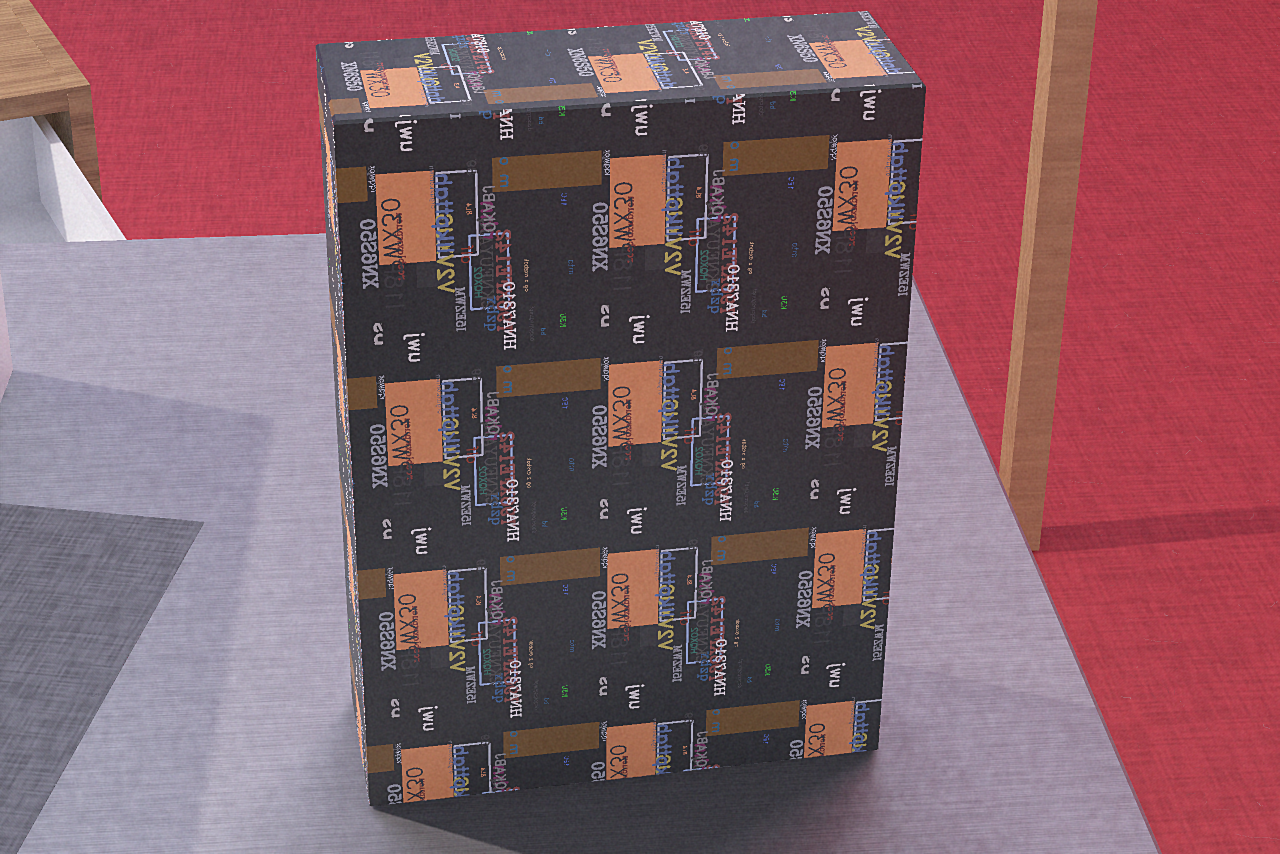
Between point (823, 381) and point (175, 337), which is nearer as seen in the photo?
point (823, 381)

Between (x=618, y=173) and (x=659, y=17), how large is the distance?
2818 mm

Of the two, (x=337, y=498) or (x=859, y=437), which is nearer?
(x=859, y=437)

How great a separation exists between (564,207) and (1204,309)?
2129 mm

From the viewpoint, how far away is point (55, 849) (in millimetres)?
722

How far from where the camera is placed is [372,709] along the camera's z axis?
72.2 cm

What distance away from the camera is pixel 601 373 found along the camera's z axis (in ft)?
2.238

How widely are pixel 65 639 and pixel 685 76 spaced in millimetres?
296

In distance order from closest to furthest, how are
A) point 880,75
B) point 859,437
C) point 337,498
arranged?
point 880,75, point 859,437, point 337,498

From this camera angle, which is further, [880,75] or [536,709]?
[536,709]

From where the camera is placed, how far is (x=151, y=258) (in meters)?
1.054

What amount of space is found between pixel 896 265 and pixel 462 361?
12.0cm

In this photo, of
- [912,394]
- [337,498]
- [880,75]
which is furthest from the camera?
[912,394]

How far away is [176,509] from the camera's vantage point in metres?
0.882

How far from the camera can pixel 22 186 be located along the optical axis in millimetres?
1838

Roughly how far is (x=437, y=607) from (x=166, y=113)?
2508 millimetres

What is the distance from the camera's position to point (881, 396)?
0.703 meters

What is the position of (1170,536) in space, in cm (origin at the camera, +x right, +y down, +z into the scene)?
(48.3, 10.0, 229.6)

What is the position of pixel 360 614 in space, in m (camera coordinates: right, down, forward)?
(-0.078, 0.052, 0.705)

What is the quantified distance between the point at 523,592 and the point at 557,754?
0.059m

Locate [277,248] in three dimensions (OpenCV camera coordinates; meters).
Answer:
(-0.153, -0.075, 1.063)

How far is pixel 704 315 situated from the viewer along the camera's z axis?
679 millimetres

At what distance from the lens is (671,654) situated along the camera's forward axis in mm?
733
